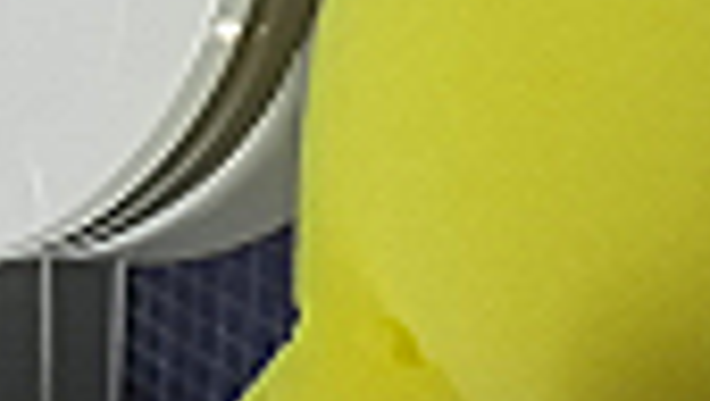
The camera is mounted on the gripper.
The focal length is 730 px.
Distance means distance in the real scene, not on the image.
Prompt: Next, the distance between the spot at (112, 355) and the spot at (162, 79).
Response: The spot at (112, 355) and the spot at (162, 79) are 41.9 in apart.

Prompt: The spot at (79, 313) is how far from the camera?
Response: By my estimate, the spot at (79, 313) is 44.2 in from the camera.

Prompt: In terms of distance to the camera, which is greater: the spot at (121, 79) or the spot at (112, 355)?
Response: Of the spot at (121, 79) and the spot at (112, 355), the more distant from the viewpoint is the spot at (112, 355).

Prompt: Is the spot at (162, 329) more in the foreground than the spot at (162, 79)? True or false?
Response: False.

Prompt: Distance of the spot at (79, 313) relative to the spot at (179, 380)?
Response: The spot at (179, 380) and the spot at (79, 313) sit about 6.9 in from each other.

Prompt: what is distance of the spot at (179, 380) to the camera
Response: The camera sees the spot at (179, 380) at a depth of 43.3 in.

